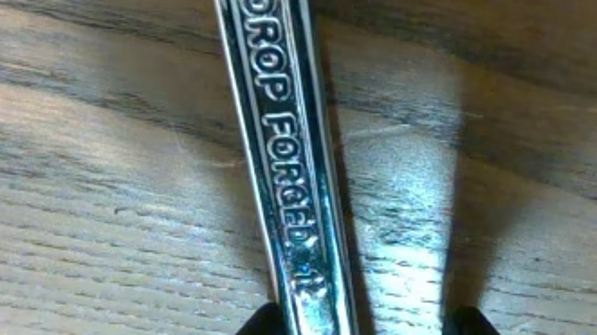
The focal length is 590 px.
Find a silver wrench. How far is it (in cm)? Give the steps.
Pixel: (264, 110)
Opposite edges: (240, 129), (324, 116)
Size in pixels = sqrt((324 - 240)^2 + (129 - 116)^2) = 85 px
Actual size: about 1.1 cm
Distance from the camera = focal length * actual size / size in pixels = 590 * 1.1 / 85 = 7.6 cm
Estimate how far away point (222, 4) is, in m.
0.068
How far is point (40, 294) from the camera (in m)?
0.097
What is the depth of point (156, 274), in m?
0.094
